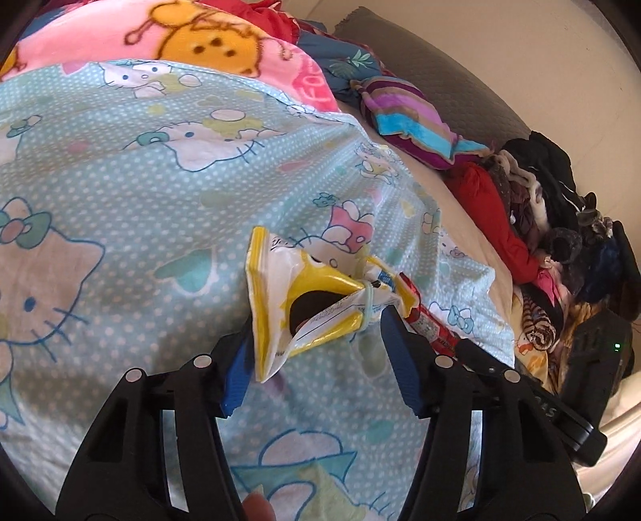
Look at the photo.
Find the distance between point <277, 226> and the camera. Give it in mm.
150 millimetres.
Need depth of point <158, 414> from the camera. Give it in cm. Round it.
5 centimetres.
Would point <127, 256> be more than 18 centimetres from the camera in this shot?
No.
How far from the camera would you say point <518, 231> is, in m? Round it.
0.74 metres.
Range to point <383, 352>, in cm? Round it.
15 centimetres.
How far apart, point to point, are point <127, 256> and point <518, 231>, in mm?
1094 millimetres.
